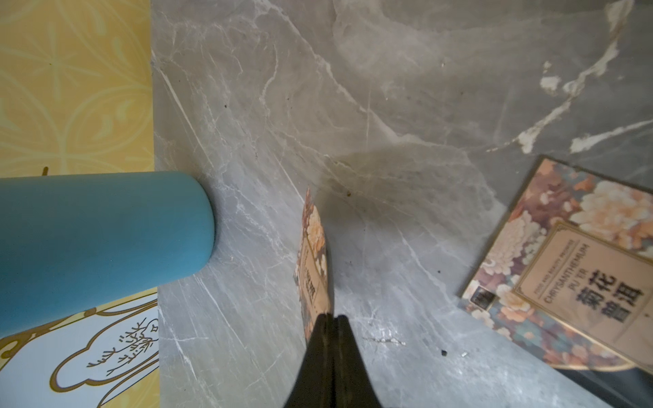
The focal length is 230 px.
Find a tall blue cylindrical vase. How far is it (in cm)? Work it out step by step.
Position in the image: (100, 237)
Edges: (103, 174), (108, 301)
Apparent size = √((108 − 103)² + (301 − 174)²) = 127 px
True size ≈ 8.9 cm
Depth = focal length × true size / apparent size = 230 × 8.9 / 127 = 16.1 cm
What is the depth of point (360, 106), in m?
0.143
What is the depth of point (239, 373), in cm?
22.3
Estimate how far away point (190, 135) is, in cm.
23.2
